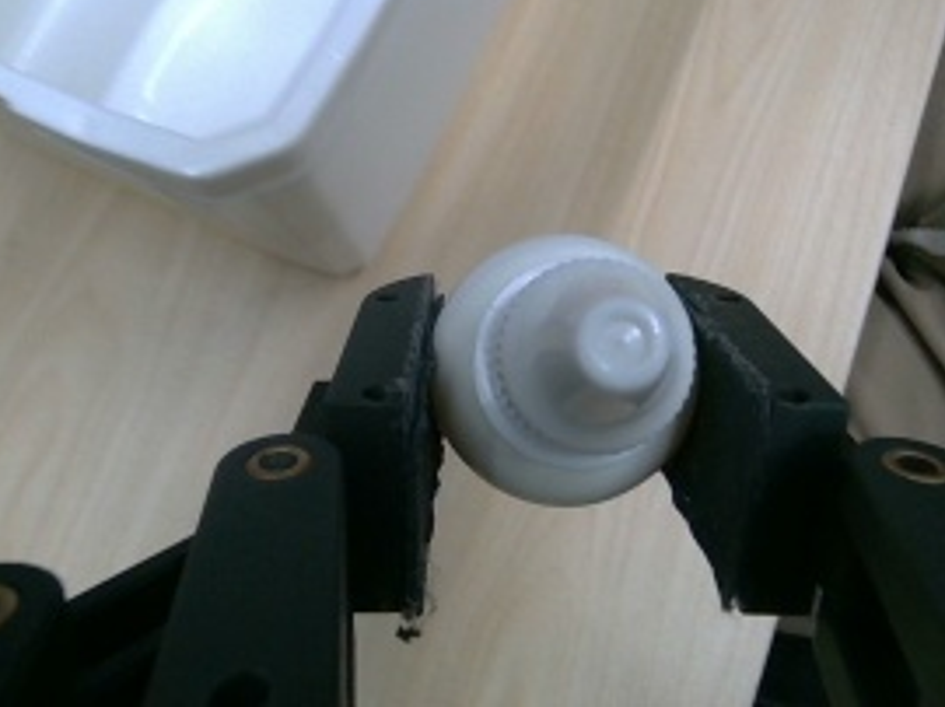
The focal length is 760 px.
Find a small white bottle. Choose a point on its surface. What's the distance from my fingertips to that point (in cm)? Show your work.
Where the fingertips would meet: at (547, 337), depth: about 11.4 cm
Small white bottle: at (561, 369), depth: about 7.9 cm
Ahead = object depth - fingertip depth = 7.9 - 11.4 = -3.5 cm
Right of the fingertips: about -0.1 cm
Down from the fingertips: about 0.1 cm
Total distance = sqrt(ahead^2 + right^2 + down^2) = sqrt((-3.5)^2 + (-0.1)^2 + 0.1^2) = 3.5 cm
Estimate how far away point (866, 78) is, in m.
0.277
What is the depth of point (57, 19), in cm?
28.4
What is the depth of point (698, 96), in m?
0.276
